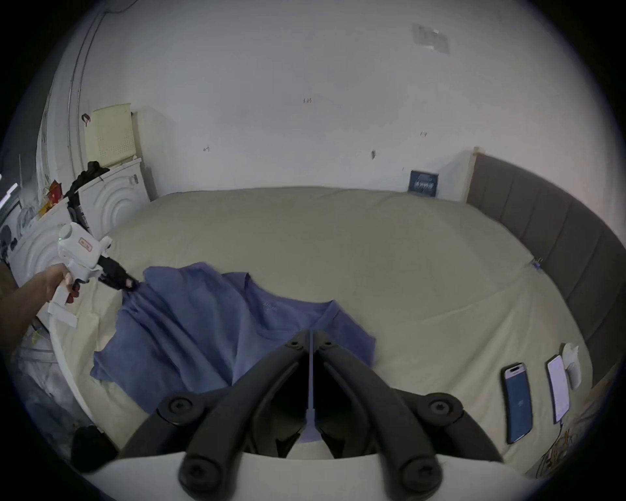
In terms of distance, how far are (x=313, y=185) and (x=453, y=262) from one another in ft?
2.601

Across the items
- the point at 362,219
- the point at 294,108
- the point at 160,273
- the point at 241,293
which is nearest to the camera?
the point at 241,293

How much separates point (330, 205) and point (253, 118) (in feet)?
2.178

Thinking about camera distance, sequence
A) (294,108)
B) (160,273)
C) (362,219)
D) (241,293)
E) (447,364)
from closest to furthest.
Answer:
(447,364), (241,293), (160,273), (362,219), (294,108)

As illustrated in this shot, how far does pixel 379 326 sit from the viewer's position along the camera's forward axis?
26.7 cm

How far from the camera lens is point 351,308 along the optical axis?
30.1 centimetres

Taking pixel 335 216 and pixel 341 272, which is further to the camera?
pixel 335 216

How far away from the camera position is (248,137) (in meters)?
0.851

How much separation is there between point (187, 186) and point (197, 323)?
1188 millimetres

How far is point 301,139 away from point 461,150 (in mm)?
901

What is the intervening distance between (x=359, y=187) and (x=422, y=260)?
26.26 inches

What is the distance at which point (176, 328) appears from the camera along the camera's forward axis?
251 mm

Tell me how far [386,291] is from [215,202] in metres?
0.814

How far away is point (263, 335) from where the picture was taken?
256 millimetres

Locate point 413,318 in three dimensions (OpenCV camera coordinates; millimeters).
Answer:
(172, 115, 273)

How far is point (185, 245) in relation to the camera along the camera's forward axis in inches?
18.56

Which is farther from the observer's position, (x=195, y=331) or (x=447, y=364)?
(x=195, y=331)

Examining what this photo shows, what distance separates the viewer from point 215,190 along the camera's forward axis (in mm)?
967

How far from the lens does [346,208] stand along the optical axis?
65.1 cm

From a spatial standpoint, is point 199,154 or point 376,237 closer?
point 376,237

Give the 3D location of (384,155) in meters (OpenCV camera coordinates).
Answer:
(0.369, -0.492, 0.832)

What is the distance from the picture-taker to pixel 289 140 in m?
0.848

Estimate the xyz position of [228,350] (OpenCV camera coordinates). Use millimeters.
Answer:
(-127, 149, 232)
